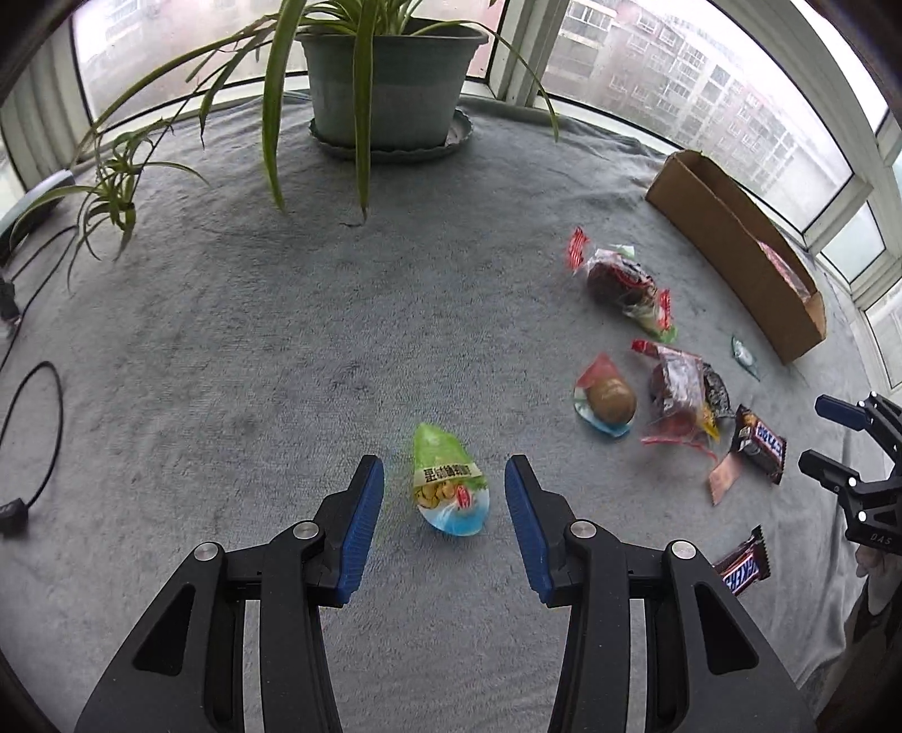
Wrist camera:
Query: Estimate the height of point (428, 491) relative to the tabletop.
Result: Relative to the tabletop, the height of point (428, 491) is 0.9 inches.
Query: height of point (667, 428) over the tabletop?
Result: Relative to the tabletop, the height of point (667, 428) is 0.7 inches.
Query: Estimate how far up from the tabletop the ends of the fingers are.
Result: The tool tip's height over the tabletop is 0.8 inches.
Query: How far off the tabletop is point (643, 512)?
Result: Relative to the tabletop, the height of point (643, 512) is 0.0 inches.
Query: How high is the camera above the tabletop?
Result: The camera is 6.0 inches above the tabletop.
